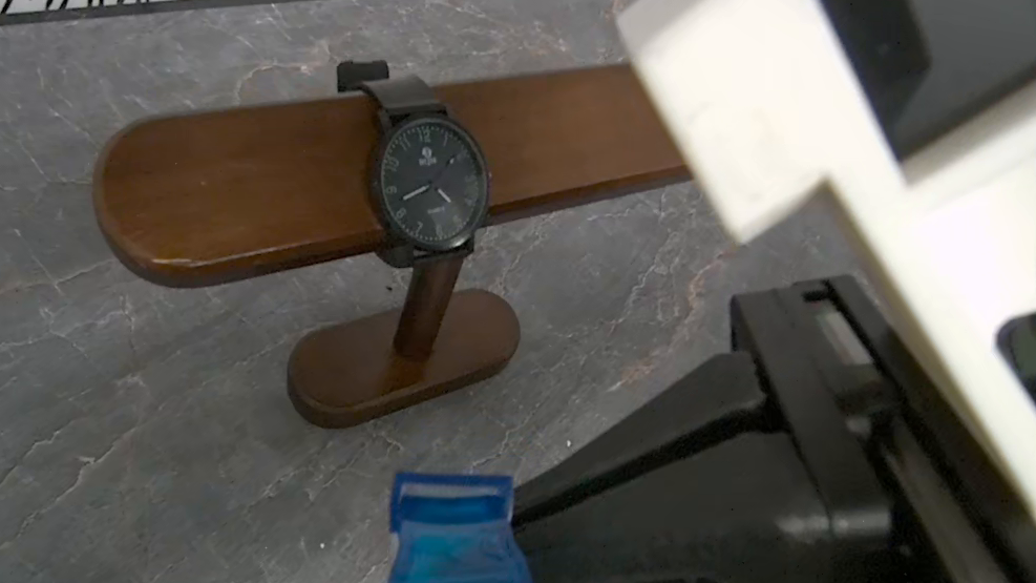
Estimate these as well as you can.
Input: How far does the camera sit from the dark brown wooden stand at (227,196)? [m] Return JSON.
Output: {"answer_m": 0.206}
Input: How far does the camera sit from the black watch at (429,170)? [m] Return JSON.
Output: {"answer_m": 0.227}
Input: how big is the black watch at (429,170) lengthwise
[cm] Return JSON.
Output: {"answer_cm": 5.7}
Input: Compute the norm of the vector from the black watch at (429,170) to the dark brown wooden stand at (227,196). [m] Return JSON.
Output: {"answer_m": 0.062}
